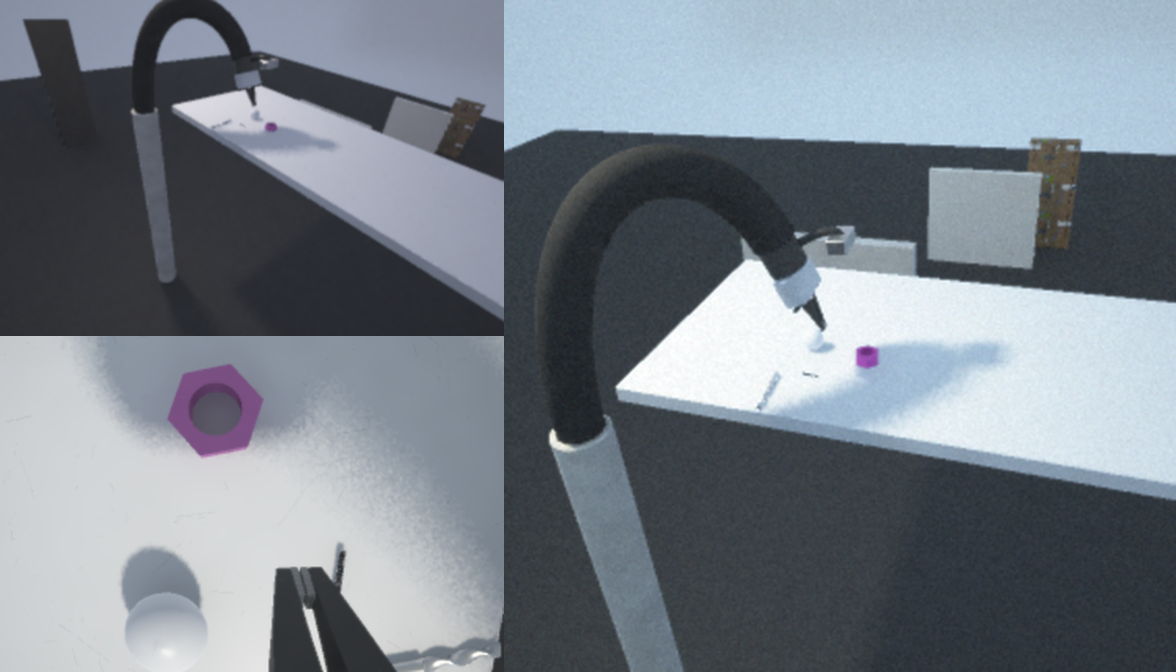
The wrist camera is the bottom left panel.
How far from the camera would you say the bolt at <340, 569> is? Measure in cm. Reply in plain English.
Seen from the camera, the bolt at <340, 569> lies at a depth of 20.0 centimetres.
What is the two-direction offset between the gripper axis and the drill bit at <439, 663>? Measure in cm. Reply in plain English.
The end effector points straight at the drill bit at <439, 663> after shifting 9.7 centimetres to the right and 9.0 centimetres down.
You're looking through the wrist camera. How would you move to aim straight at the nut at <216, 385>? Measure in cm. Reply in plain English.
In its own frame, the gripper should go toward the nut at <216, 385> by 2.6 centimetres to the left and 4.2 centimetres up.
